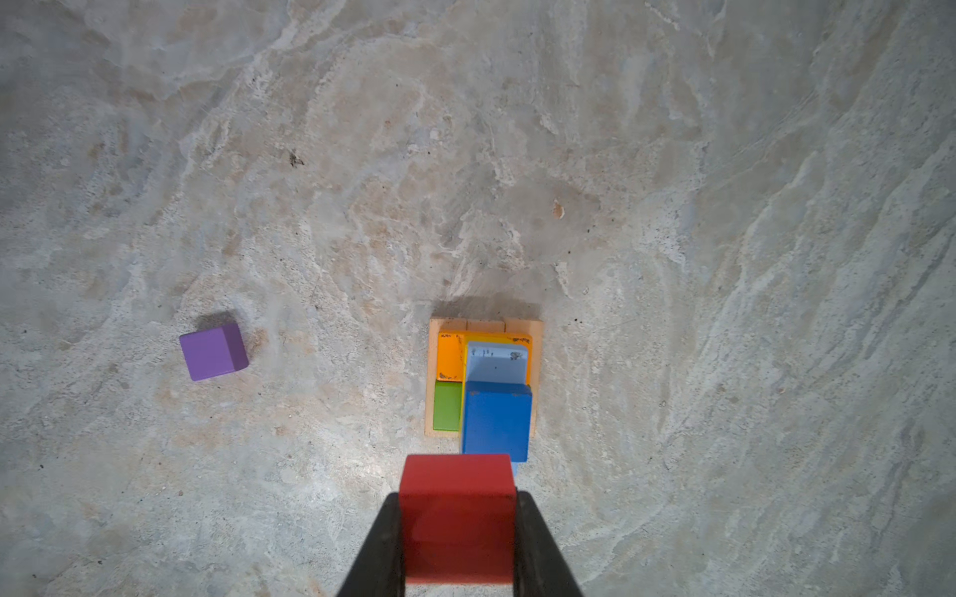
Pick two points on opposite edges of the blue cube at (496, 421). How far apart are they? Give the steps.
True size ≈ 3.0 cm
Edge pixels: (462, 418), (529, 424)
Apparent size = √((529 - 462)² + (424 - 418)²) = 67 px
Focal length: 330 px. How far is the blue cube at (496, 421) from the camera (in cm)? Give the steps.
Depth = focal length · true size / apparent size = 330 · 3.0 / 67 = 14.8 cm
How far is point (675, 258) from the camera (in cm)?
22.9
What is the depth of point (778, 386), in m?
0.241
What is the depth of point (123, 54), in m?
0.211
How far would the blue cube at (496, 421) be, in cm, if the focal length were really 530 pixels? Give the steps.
Depth = focal length · true size / apparent size = 530 · 3.0 / 67 = 23.7 cm
